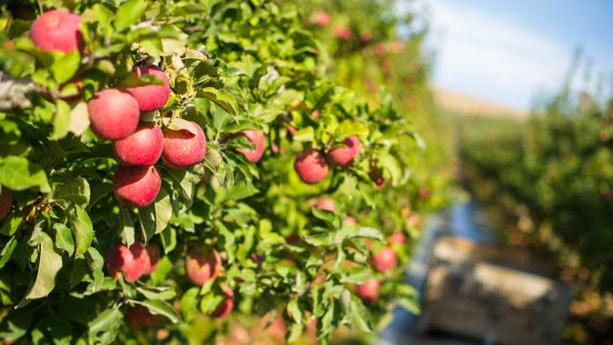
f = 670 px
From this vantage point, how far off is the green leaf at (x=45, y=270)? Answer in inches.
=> 40.2 in.
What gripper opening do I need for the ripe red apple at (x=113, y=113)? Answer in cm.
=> 7.1 cm.
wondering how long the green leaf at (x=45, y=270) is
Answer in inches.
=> 3.7 in.
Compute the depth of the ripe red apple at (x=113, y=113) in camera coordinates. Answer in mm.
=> 893 mm.
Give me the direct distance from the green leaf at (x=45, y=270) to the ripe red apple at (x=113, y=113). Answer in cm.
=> 29.5 cm.
